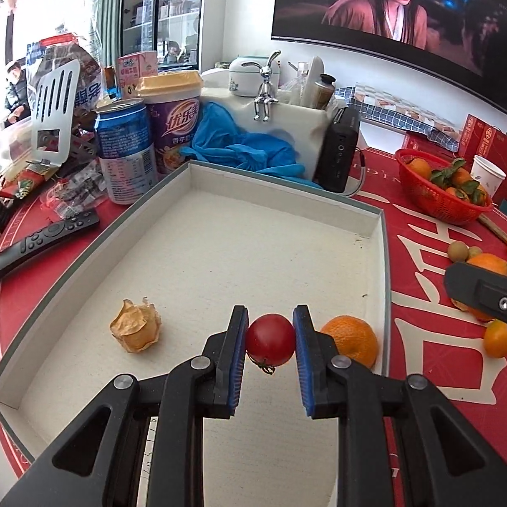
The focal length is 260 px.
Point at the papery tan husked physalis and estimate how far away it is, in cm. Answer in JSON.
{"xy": [136, 326], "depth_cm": 12.5}
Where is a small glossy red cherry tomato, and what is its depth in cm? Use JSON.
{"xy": [270, 339], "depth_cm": 10.3}
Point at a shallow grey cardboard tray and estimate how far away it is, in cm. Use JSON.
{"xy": [385, 257], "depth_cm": 17.8}
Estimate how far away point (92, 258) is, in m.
0.16
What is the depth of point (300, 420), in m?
0.12
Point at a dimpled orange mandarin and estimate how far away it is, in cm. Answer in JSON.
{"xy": [353, 340], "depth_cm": 12.7}
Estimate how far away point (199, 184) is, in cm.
26.7
